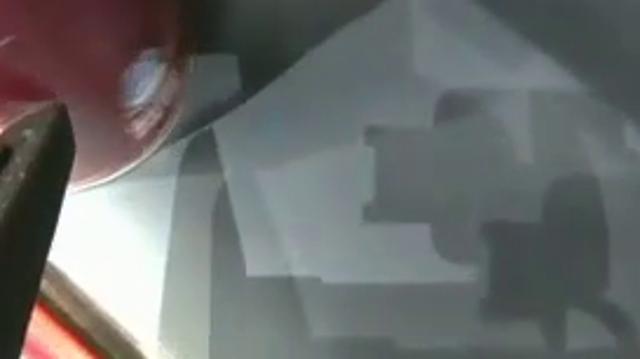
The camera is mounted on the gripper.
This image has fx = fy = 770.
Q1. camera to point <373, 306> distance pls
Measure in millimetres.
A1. I'd say 195 millimetres.

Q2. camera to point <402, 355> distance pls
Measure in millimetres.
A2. I'd say 193 millimetres.

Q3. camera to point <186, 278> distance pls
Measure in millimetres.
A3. I'd say 194 millimetres.

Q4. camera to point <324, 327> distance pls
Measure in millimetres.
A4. I'd say 193 millimetres.

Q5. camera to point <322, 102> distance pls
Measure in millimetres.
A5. I'd say 207 millimetres.

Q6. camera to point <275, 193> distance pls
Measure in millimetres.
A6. I'd say 200 millimetres.

